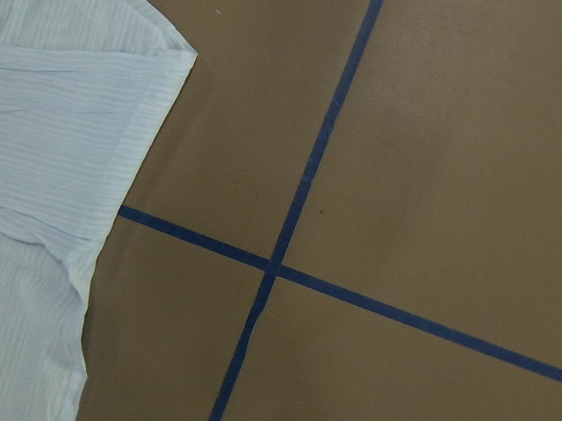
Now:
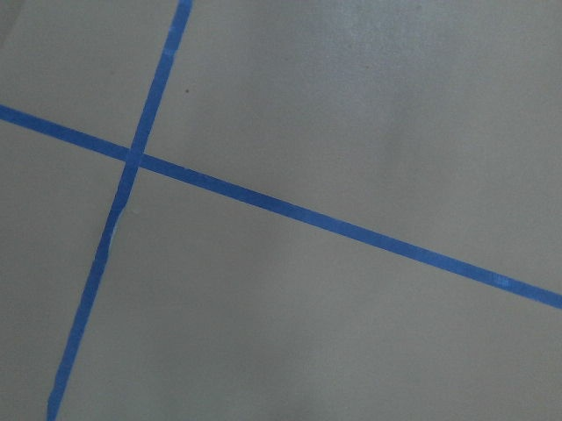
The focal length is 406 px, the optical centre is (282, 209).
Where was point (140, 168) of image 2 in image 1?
[277, 277]
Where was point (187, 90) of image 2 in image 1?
[321, 211]
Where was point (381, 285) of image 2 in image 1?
[490, 391]
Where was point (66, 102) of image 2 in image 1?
[217, 218]
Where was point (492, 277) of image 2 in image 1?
out of view
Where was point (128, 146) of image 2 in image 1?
[268, 257]
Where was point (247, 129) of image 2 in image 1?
[372, 246]
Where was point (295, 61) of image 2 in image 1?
[415, 190]
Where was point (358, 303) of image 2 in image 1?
[469, 406]
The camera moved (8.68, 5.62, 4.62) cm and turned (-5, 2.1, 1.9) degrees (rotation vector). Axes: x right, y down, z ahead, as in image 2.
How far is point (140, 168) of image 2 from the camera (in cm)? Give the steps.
Match in image 1: (277, 277)
Lens distortion: small
With the camera's turn undone = (277, 277) rotated by (5, -2.1, -1.9) degrees = (264, 241)
Shift in x = 264 - 140 = 124 px
Pixels from centre = 264 - 282 = -18 px
Depth = (focal length * move right - pixels from centre * move ahead) / shift = (406 * 8.68 - (-18) * 4.62) / 124 = (3524.08 - (-83.16)) / 124 = 3607.24 / 124 = 29.1 cm
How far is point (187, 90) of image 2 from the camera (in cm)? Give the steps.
Match in image 1: (321, 211)
Lens distortion: small
With the camera's turn undone = (321, 211) rotated by (5, -2.1, -1.9) degrees = (306, 174)
Shift in x = 306 - 187 = 119 px
Pixels from centre = 306 - 282 = 24 px
Depth = (focal length * move right - pixels from centre * move ahead) / shift = (406 * 8.68 - 24 * 4.62) / 119 = (3524.08 - 110.88) / 119 = 3413.2 / 119 = 28.7 cm
